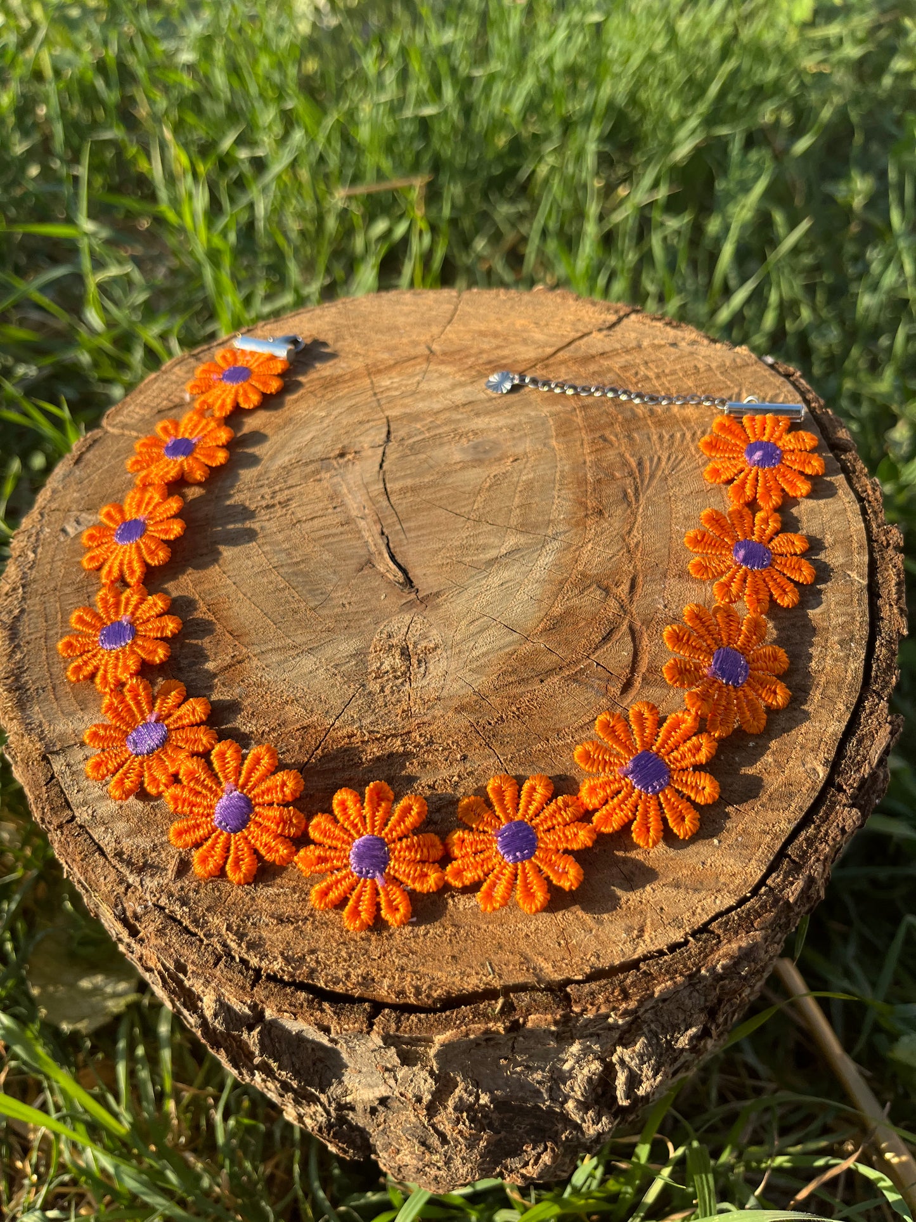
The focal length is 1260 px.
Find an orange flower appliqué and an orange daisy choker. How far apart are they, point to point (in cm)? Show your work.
Orange flower appliqué: pixel (371, 855), depth: about 20.5 cm
Orange daisy choker: pixel (387, 825), depth: about 20.9 cm
Gap across the image: about 0.5 cm
Depth gap = 20.9 - 20.5 = 0.4 cm
Straight-line distance = sqrt(gap across the image^2 + depth gap^2) = sqrt(0.5^2 + 0.4^2) = 0.6 cm
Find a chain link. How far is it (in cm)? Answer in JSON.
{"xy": [601, 392], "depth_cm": 26.7}
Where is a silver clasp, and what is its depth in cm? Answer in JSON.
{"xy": [765, 408], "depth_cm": 25.8}
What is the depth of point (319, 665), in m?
0.23
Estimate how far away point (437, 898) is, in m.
0.21
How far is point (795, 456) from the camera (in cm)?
25.1
